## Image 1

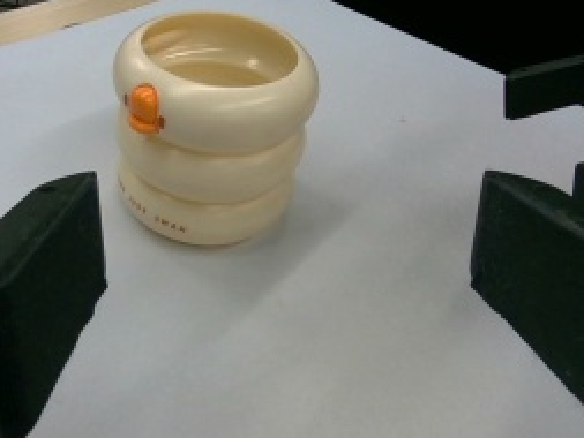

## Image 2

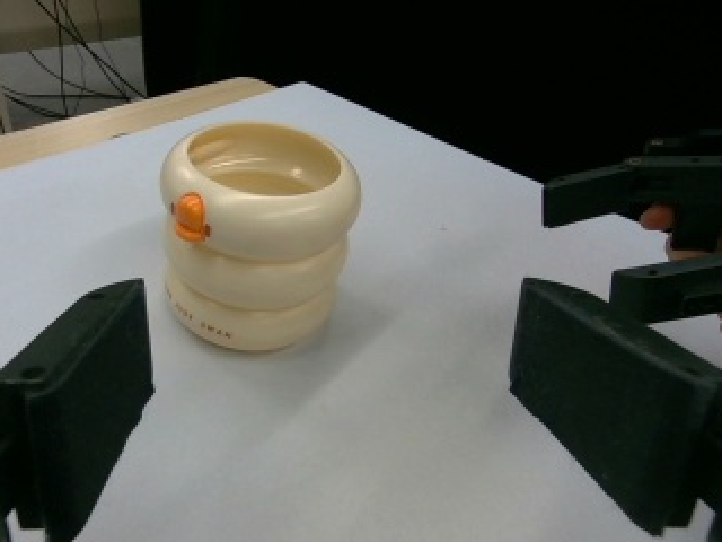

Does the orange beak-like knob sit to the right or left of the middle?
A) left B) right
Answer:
A)
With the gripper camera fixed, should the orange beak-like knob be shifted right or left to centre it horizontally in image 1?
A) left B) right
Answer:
B)
